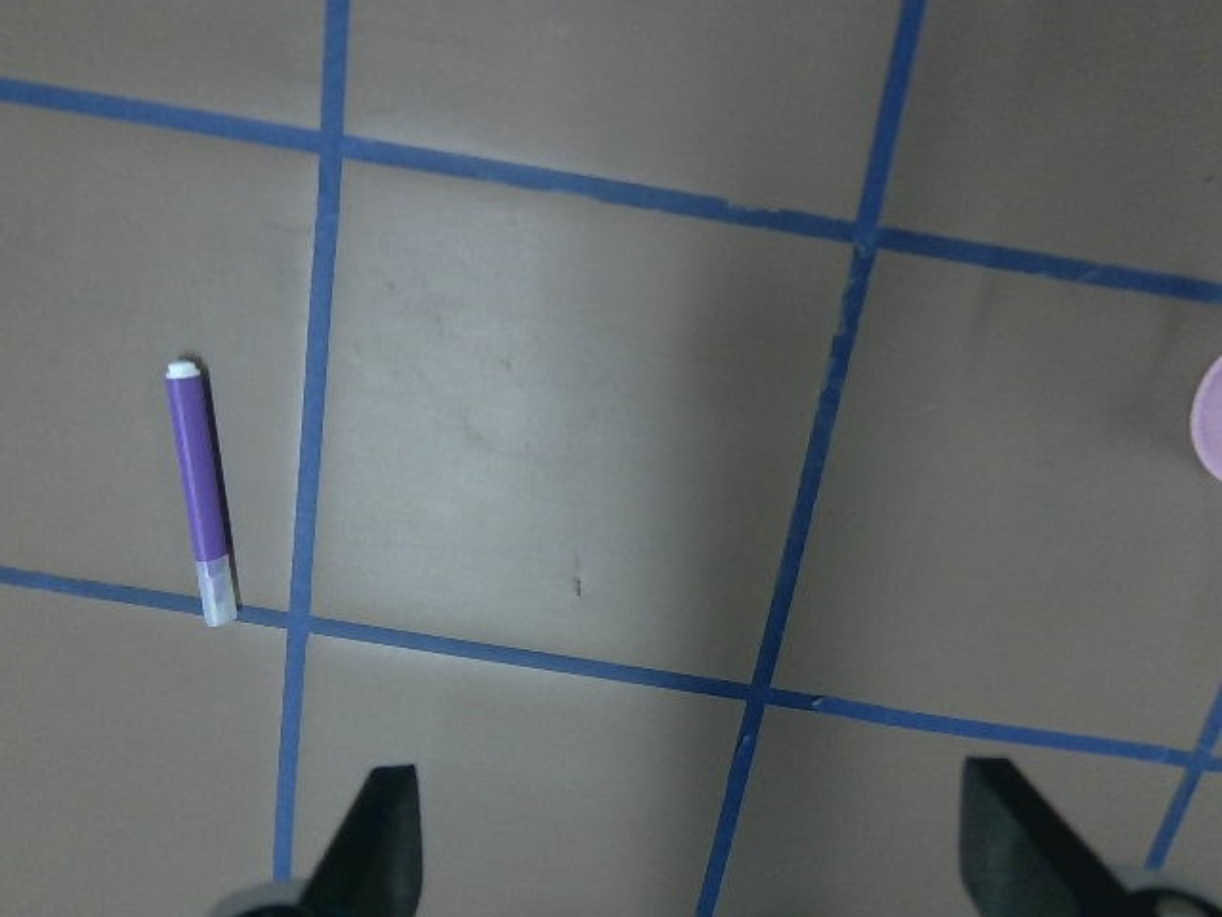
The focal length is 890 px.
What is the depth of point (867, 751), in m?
0.47
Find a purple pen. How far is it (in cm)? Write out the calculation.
Location: (184, 383)
Edges: (181, 362), (222, 622)
Size in pixels = √((222 − 181)² + (622 − 362)²) = 263 px
True size ≈ 13.2 cm
Depth = focal length × true size ÷ size in pixels = 890 × 13.2 ÷ 263 = 44.7 cm
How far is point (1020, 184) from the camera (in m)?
0.39
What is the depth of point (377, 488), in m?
0.43
